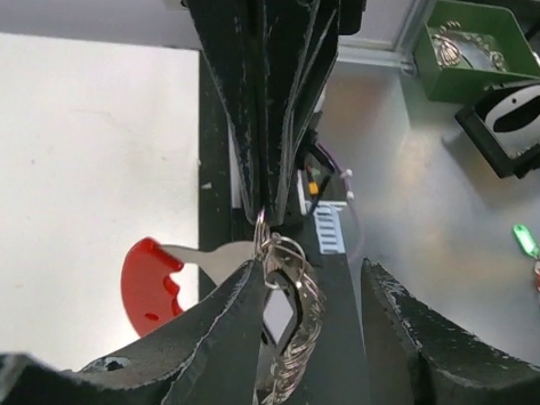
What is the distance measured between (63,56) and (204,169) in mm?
260

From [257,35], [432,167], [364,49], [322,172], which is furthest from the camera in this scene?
[364,49]

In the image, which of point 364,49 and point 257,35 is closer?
point 257,35

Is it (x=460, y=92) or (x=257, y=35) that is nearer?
(x=257, y=35)

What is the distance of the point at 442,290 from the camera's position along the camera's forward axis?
1.845 feet

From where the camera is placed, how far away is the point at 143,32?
78.2 cm

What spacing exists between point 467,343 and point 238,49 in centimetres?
10.6

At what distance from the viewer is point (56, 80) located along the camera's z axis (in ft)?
2.173

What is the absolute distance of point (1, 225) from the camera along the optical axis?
0.530m

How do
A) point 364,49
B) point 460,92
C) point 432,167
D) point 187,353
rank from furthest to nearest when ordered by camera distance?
point 364,49
point 460,92
point 432,167
point 187,353

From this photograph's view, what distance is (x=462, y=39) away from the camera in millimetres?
864

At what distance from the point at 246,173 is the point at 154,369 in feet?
0.341

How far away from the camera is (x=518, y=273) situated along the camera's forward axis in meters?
0.595

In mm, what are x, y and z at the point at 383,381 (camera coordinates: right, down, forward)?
(23, 36, 98)

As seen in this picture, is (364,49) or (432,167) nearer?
(432,167)

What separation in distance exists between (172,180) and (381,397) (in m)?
0.518

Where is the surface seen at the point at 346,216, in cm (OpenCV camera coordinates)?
(9.5, 1.7, 60.6)

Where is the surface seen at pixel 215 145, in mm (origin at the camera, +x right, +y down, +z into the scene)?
(-68, -72, 642)

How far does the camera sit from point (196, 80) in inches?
27.80

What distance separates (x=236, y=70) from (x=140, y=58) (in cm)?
60.6

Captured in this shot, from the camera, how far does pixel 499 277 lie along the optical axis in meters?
0.586

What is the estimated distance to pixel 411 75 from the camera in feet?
2.610

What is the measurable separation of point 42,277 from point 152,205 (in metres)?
0.133
